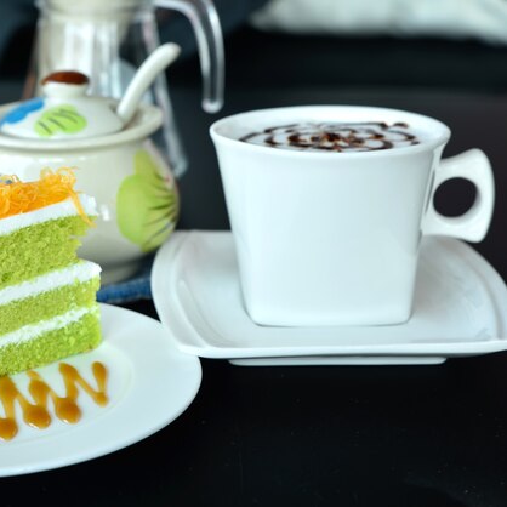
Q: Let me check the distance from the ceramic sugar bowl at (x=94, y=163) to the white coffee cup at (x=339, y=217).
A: 0.127 m
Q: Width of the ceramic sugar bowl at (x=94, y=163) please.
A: 0.102 m
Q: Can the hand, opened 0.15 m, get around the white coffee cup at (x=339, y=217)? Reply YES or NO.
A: YES
